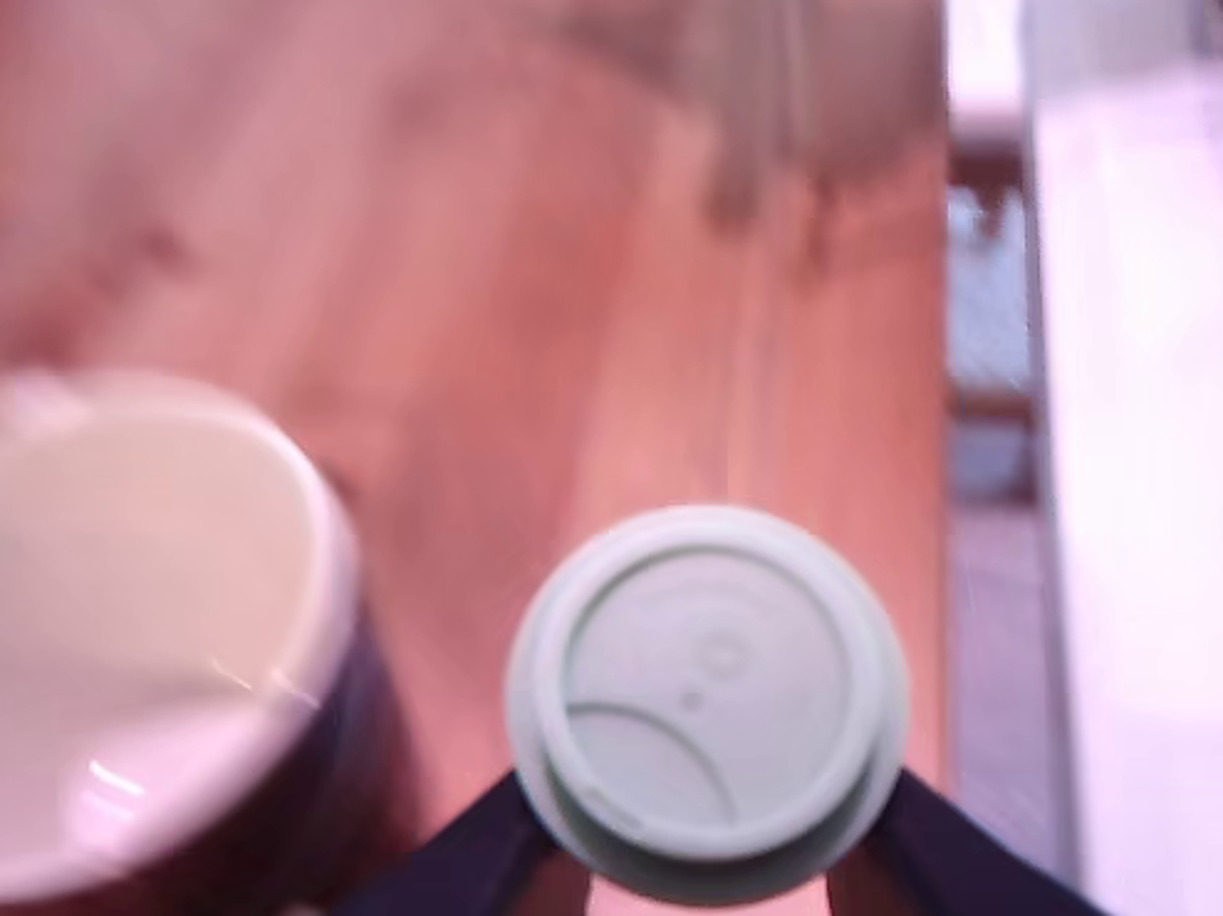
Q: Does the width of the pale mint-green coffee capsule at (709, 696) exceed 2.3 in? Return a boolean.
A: False
